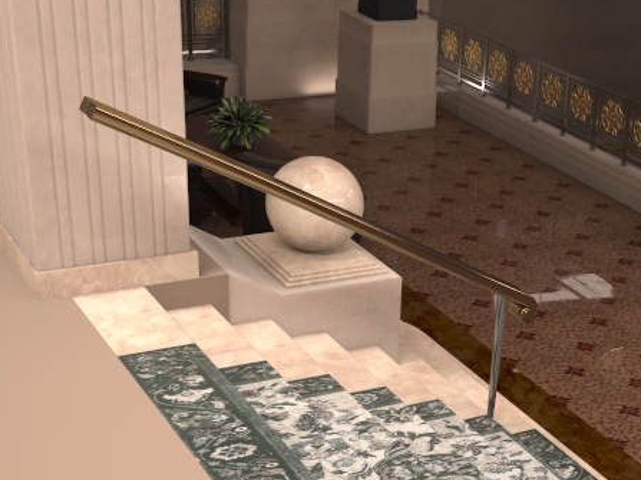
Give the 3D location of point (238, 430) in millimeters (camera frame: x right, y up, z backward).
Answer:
(-307, -706, -4723)

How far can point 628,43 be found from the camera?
933 inches

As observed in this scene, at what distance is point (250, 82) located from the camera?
41.7 ft

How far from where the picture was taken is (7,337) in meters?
5.43

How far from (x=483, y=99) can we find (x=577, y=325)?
4549 millimetres

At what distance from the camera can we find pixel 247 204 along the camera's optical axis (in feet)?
27.5

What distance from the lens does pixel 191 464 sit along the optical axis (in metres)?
4.49

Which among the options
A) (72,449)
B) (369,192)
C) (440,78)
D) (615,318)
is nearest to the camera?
(72,449)

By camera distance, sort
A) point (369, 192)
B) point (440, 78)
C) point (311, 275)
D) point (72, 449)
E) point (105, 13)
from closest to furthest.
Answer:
point (72, 449)
point (105, 13)
point (311, 275)
point (369, 192)
point (440, 78)

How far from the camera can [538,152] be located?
1137cm

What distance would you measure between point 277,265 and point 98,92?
1393 millimetres

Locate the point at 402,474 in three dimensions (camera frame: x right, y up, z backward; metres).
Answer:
(0.32, -0.92, -4.94)

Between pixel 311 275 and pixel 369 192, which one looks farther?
pixel 369 192

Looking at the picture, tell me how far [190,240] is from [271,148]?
3394 millimetres

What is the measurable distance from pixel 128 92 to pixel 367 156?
5.69 metres

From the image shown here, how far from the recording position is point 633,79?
24.0m

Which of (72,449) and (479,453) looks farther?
(479,453)

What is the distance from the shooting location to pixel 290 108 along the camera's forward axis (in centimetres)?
1259

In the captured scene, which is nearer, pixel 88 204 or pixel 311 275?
pixel 88 204

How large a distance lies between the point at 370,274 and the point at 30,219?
68.5 inches

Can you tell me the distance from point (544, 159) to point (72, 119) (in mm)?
6424

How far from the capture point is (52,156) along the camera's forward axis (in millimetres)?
5646

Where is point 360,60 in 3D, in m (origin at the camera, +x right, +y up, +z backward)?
(0.38, 1.59, -11.87)
